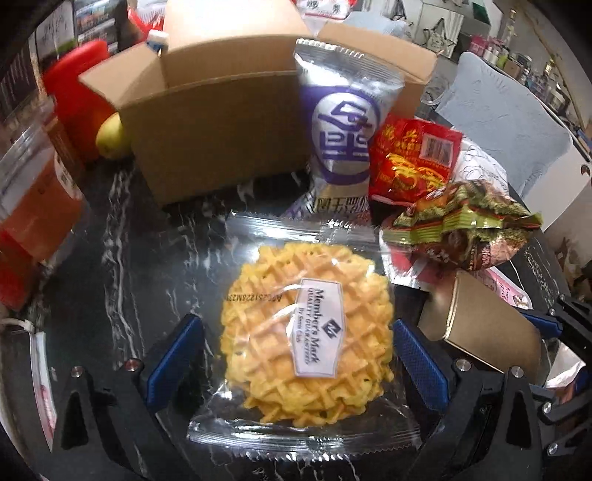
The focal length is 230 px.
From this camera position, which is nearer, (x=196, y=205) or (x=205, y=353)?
(x=205, y=353)

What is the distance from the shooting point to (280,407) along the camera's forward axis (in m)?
0.078

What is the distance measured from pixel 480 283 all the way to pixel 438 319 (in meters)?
0.035

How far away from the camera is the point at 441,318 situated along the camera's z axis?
0.285ft

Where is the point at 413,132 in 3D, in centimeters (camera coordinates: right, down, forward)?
(8.9, -8.8, 13.7)

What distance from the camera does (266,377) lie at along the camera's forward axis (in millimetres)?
81

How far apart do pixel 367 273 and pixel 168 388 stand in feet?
0.329

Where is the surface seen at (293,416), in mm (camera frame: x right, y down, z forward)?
(0, 70, 77)

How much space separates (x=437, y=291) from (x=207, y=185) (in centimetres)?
16.4

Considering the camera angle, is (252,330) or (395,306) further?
(395,306)

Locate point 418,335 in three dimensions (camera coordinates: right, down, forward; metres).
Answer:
(0.053, 0.037, 0.082)

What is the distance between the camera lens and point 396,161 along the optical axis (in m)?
0.139

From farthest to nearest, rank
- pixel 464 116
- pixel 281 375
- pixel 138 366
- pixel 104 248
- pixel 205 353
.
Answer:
1. pixel 464 116
2. pixel 104 248
3. pixel 205 353
4. pixel 281 375
5. pixel 138 366

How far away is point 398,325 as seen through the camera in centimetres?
9.6

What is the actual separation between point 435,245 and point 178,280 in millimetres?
144

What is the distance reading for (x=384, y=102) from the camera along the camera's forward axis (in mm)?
99

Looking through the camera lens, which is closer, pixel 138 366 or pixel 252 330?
pixel 138 366

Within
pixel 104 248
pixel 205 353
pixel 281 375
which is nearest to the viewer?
pixel 281 375

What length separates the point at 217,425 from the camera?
8.3 cm

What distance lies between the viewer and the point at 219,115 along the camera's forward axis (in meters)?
0.108

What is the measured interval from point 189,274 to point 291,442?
4.24 inches

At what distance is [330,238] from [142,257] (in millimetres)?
123

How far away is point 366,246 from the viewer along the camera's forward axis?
0.126 m
